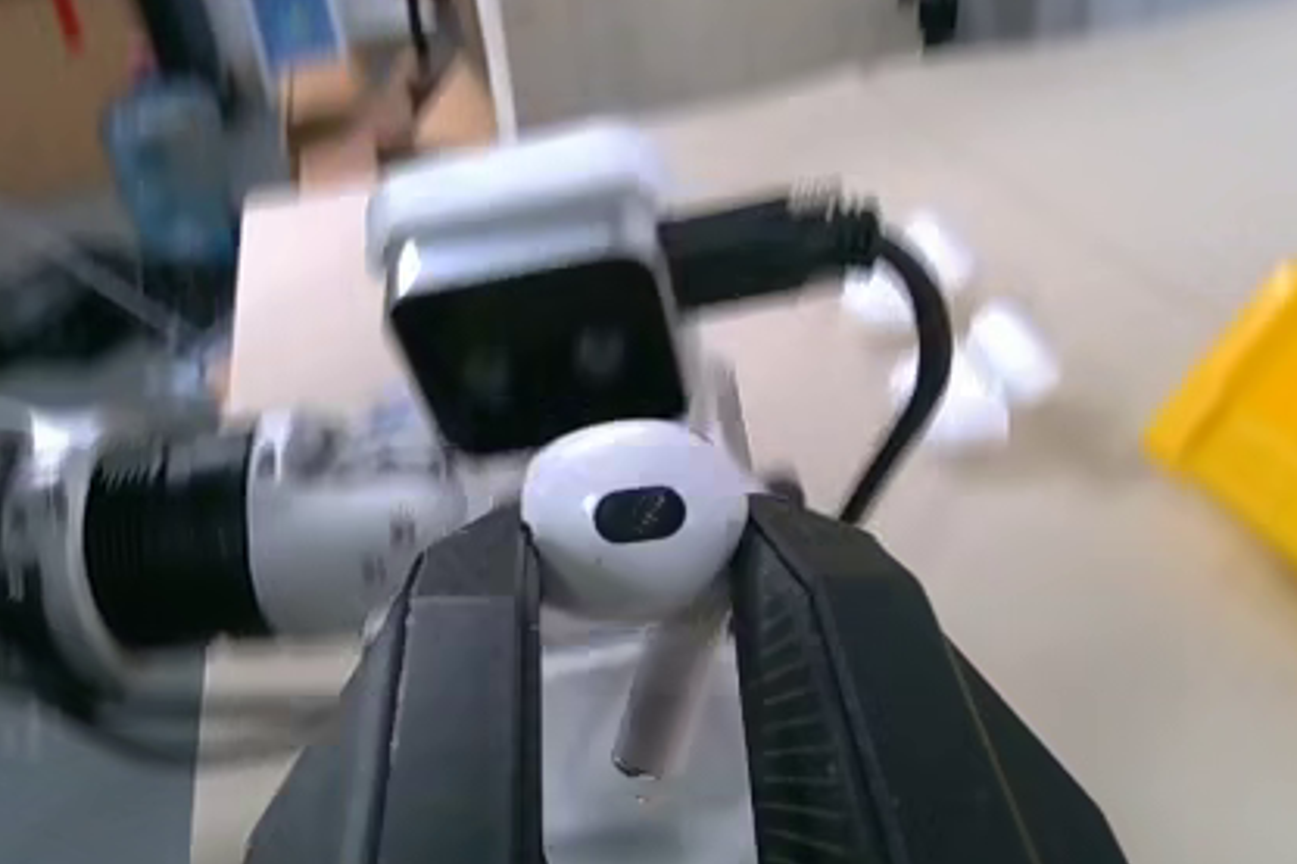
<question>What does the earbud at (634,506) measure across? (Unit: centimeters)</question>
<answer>1.7 centimeters</answer>
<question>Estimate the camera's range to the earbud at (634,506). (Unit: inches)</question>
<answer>3.8 inches</answer>
